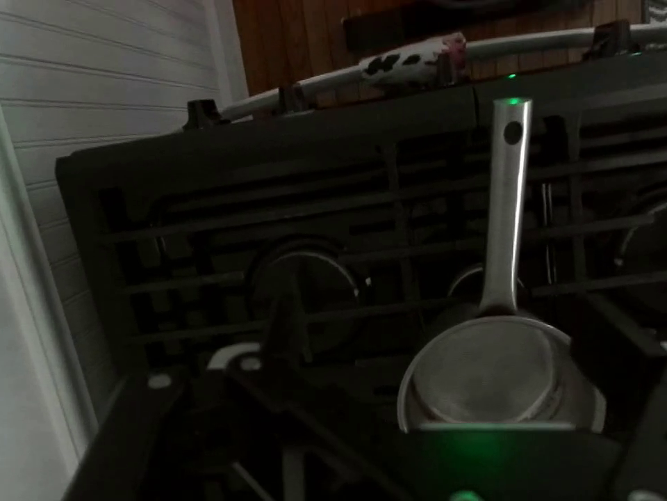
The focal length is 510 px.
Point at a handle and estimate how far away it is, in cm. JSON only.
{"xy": [512, 110], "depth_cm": 30.7}
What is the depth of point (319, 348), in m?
0.521
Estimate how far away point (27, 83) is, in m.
0.569
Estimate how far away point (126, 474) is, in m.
0.083
